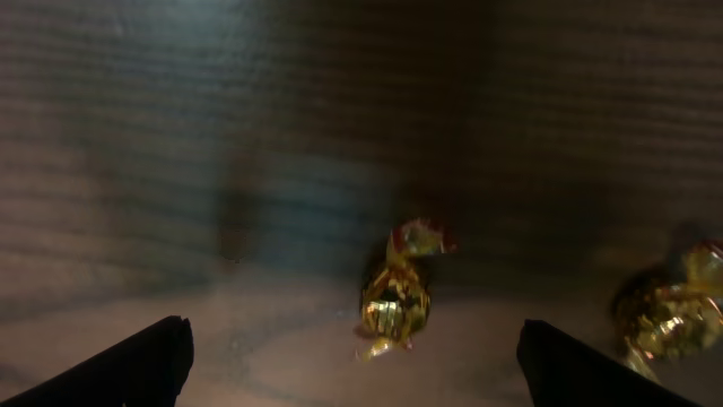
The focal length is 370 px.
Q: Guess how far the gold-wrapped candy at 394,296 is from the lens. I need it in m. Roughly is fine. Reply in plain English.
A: The estimated depth of the gold-wrapped candy at 394,296 from the camera is 0.10 m.
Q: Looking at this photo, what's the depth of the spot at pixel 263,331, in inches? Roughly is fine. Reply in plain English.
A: From where the picture was taken, the spot at pixel 263,331 is about 5 in away.
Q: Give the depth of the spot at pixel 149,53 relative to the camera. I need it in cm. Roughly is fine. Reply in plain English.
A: The spot at pixel 149,53 appears at a camera distance of 8 cm.
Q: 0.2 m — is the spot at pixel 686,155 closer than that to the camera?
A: Yes
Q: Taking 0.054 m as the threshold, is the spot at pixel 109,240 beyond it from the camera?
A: Yes
